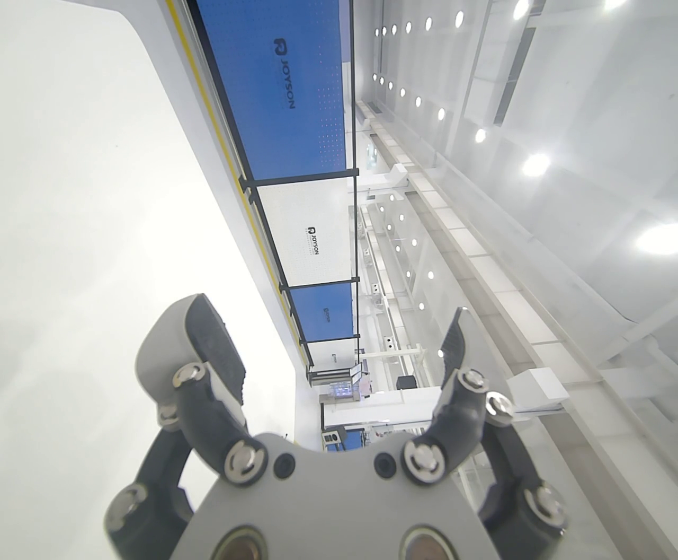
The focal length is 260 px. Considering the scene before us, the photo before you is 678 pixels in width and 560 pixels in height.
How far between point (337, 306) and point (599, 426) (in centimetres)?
289.4

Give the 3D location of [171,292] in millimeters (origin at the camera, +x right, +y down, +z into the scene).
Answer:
(-205, -1, 304)

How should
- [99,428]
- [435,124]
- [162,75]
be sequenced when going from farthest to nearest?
[435,124], [162,75], [99,428]

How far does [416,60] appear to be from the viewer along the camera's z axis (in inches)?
203.91

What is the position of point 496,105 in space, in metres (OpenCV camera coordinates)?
(2.361, -2.717, 3.399)

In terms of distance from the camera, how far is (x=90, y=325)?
0.650ft

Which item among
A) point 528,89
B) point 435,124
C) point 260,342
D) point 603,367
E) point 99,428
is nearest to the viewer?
point 99,428

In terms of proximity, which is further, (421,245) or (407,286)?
(407,286)

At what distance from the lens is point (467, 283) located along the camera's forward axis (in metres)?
4.146

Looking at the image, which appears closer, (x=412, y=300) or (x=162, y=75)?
(x=162, y=75)

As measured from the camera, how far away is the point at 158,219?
29.2 centimetres

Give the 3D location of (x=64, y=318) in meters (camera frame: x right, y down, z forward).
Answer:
(-0.204, 0.019, 0.177)

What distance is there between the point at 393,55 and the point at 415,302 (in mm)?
6303

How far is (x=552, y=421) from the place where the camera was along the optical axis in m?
2.814

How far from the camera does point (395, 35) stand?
565.5 centimetres

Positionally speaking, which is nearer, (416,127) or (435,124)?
(435,124)

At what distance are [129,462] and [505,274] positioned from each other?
433.9cm

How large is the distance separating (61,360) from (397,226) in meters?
6.749

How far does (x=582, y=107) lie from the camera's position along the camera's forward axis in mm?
2320

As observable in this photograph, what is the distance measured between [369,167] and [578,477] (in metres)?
6.959

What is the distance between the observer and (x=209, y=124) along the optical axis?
1.673 metres

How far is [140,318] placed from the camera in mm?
252

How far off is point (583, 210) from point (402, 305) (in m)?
3.812
